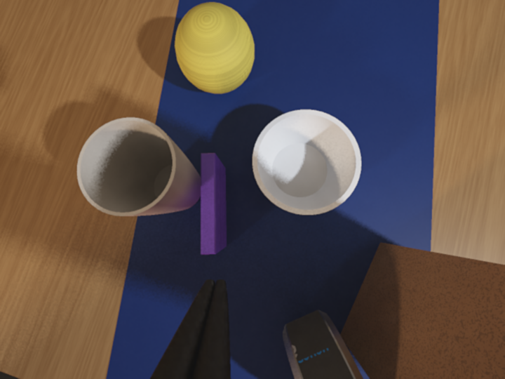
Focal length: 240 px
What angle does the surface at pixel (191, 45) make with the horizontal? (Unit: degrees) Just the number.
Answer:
37
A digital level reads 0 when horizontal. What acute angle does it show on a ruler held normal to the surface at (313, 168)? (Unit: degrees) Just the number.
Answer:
90
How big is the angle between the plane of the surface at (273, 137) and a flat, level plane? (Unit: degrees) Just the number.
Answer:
69
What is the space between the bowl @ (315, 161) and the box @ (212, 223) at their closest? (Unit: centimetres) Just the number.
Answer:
2.7
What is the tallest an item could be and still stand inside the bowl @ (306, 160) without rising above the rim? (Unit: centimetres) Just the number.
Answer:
3.3
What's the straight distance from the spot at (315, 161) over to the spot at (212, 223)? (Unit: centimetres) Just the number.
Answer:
11.0
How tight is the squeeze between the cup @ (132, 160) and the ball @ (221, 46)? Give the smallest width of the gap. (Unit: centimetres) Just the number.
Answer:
6.0
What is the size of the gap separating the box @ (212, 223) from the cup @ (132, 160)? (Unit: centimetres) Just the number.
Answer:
0.7
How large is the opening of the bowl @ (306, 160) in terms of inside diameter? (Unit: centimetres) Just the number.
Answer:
7.5
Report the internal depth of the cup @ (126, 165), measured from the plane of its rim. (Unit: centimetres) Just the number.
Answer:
8.0
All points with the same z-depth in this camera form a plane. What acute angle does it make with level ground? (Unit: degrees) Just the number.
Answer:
8
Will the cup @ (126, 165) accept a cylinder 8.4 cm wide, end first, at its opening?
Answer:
No
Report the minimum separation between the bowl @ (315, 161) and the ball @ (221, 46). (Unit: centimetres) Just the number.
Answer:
4.8
